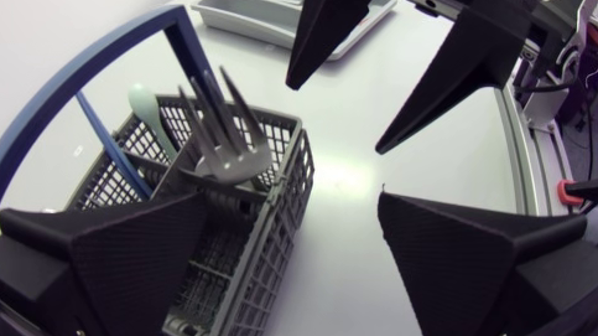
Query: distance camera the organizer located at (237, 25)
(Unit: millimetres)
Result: It's 468 mm away.
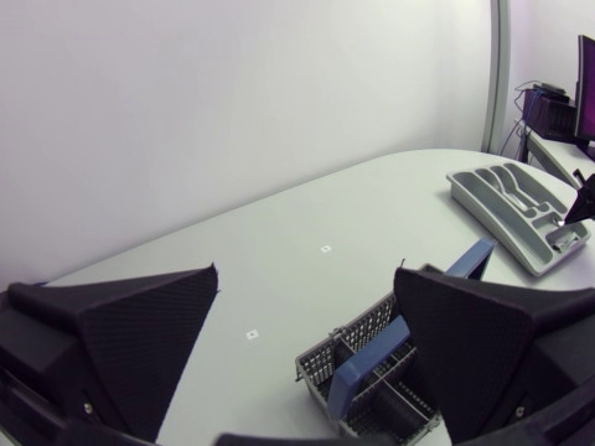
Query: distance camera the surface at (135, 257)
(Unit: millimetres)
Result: It's 613 mm away.
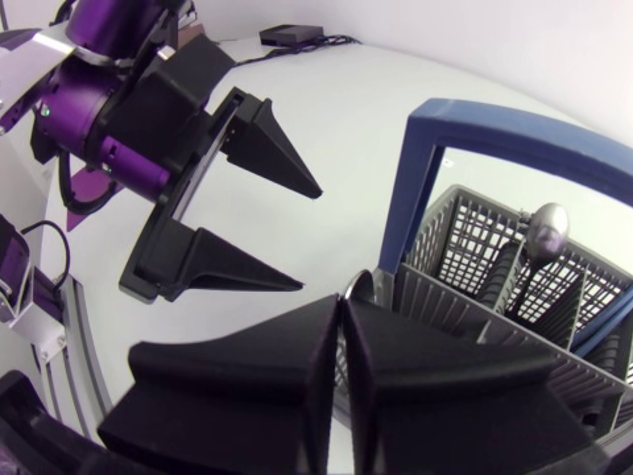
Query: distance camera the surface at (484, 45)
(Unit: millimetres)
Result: It's 506 mm away.
